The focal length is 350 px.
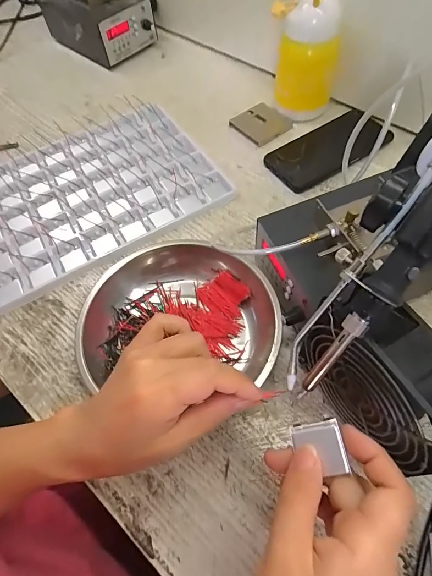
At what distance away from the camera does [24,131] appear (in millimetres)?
542

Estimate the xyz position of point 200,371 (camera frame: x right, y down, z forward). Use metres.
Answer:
(-0.009, 0.049, 0.203)

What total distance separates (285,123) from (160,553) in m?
0.521

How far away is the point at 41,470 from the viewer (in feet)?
0.759

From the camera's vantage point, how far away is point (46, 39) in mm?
667

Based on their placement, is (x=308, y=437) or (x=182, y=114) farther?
(x=182, y=114)

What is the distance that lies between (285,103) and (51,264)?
15.43 inches

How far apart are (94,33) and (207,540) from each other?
2.315 feet

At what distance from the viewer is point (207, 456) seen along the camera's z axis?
0.293 metres

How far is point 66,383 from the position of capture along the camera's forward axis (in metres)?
0.332

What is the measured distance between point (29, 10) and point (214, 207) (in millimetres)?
683

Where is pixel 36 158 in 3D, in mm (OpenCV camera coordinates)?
(-254, -182, 499)

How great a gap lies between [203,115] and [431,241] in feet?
1.570

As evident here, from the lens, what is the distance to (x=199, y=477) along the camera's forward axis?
0.285 metres

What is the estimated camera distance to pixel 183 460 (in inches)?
11.48

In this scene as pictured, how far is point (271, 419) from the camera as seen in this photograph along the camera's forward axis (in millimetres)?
304

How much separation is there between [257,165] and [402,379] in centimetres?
34.9

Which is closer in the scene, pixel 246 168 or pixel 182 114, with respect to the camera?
pixel 246 168

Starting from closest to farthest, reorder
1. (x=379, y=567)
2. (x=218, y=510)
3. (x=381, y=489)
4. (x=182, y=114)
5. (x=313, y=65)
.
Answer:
(x=379, y=567) → (x=381, y=489) → (x=218, y=510) → (x=313, y=65) → (x=182, y=114)

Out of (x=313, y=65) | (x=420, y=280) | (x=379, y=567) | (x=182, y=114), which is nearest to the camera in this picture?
(x=379, y=567)

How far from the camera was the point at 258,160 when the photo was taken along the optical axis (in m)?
0.473

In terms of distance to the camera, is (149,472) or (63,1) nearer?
(149,472)

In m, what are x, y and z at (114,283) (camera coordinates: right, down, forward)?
(-0.102, -0.004, 0.350)
